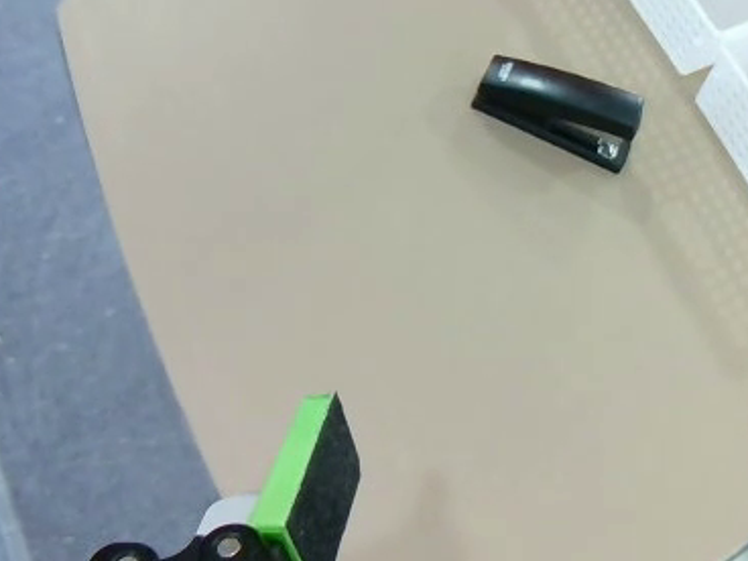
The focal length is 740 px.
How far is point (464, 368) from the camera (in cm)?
45.8
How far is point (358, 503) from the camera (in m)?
0.41
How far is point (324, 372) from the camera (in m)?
0.44
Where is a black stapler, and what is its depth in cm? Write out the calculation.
Position in the image: (584, 116)
Endpoints: (484, 77), (633, 136)
Size in the image = √((633 - 484)² + (136 - 77)²) = 160 px
Real size ≈ 11.0 cm
Depth = focal length × real size / size in the image = 740 × 11.0 / 160 = 50.9 cm
